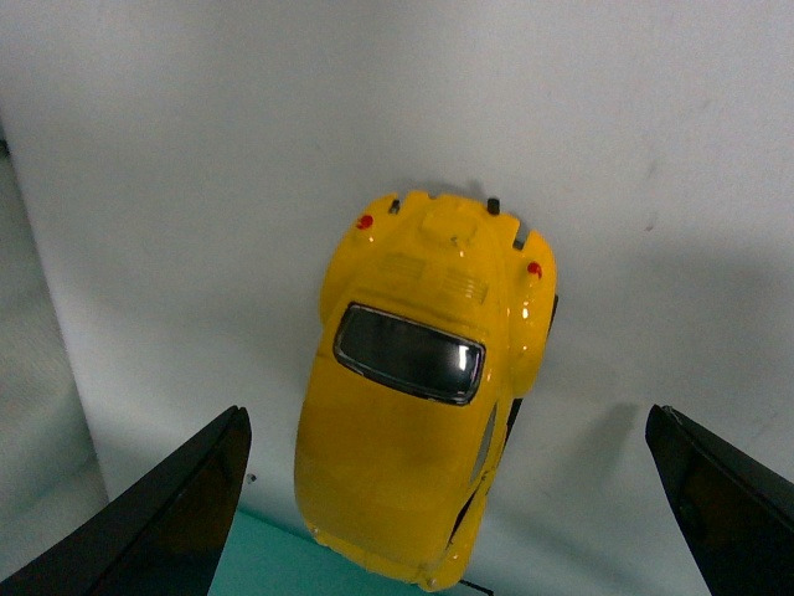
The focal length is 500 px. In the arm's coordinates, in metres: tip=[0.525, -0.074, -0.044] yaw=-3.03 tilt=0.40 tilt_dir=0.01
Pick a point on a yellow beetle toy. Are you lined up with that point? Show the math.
Yellow beetle toy: pixel (422, 385)
Spot straight below the gripper: (439, 409)
Gap right in the picture ≈ 0.001 m
Gap up in the picture ≈ 0.018 m
Picture right, in the arm's axes = (cos(yaw), sin(yaw)) = (cos(-3.03), sin(-3.03)) = (-0.994, -0.111)
Picture up, in the arm's axes = (-sin(yaw), cos(yaw)) = (0.111, -0.994)
Move = gap right × picture right + gap up × picture up = 0.001 × (-0.994, -0.111) + 0.018 × (0.111, -0.994) = (0.001, -0.018) m
Goal = tip + move = (0.525, -0.074) + (0.001, -0.018) = (0.526, -0.092) m
Distance to move = √(0.001² + (-0.018)²) = 0.018 m
Lined up (within 0.02 m)? 0.018 < 0.02, so yes
